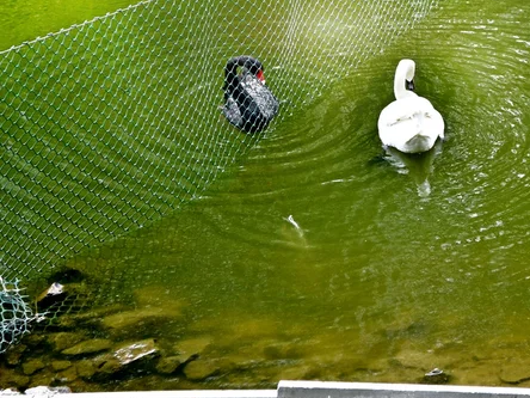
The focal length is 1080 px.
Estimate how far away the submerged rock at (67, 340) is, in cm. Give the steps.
Edge pixels: (47, 341), (84, 335)
Real size ~ 22.8 cm
Size in the image = sqrt((84 - 47)**2 + (341 - 335)**2) = 37 px
Distance from the camera = focal length * real size / size in the image = 1080 * 22.8 / 37 = 665.5 cm
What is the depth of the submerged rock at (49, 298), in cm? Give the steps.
Edge pixels: (63, 284), (38, 311)
Real size ~ 24.0 cm
Size in the image = sqrt((63 - 38)**2 + (311 - 284)**2) = 37 px
Distance from the camera = focal length * real size / size in the image = 1080 * 24.0 / 37 = 700.5 cm
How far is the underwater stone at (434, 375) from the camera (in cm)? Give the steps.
Edge pixels: (423, 375), (451, 377)
Real size ~ 15.7 cm
Size in the image = sqrt((451 - 423)**2 + (377 - 375)**2) = 28 px
Distance from the camera = focal length * real size / size in the image = 1080 * 15.7 / 28 = 605.6 cm
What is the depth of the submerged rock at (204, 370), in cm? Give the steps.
Edge pixels: (184, 371), (219, 367)
Real size ~ 20.9 cm
Size in the image = sqrt((219 - 184)**2 + (371 - 367)**2) = 35 px
Distance from the camera = focal length * real size / size in the image = 1080 * 20.9 / 35 = 644.9 cm
